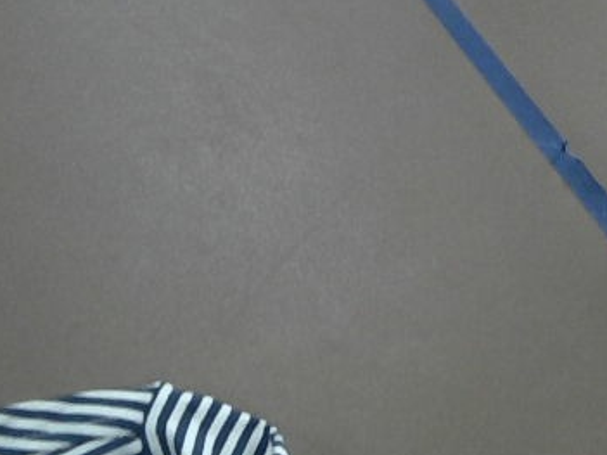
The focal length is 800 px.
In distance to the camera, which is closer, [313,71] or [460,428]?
[460,428]

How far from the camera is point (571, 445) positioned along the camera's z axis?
9.29 inches

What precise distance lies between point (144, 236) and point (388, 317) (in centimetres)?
8.6

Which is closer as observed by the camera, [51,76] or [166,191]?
[166,191]

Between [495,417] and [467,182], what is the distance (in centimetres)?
8.3

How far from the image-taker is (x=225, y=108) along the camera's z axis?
0.293 metres

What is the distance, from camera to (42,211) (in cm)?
27.3

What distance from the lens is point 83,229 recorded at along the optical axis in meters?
0.270

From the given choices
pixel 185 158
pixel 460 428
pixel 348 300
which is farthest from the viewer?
pixel 185 158

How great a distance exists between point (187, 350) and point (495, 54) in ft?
0.523

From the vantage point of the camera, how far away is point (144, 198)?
0.906 feet

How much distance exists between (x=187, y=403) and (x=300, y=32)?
150 millimetres

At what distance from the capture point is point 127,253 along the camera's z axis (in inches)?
10.47

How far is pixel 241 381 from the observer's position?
246mm

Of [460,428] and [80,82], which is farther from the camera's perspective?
[80,82]

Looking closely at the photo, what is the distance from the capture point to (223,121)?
0.291 meters

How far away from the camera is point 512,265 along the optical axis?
26.4cm

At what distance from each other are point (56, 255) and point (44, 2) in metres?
0.109

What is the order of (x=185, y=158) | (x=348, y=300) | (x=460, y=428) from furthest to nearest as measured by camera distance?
(x=185, y=158)
(x=348, y=300)
(x=460, y=428)

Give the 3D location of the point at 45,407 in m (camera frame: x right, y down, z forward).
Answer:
(-0.076, 0.053, 0.235)

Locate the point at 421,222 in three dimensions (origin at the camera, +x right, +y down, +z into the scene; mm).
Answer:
(40, -2, 272)

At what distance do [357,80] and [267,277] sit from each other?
0.281ft

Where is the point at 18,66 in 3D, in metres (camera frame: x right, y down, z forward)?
(-0.105, -0.059, 0.302)
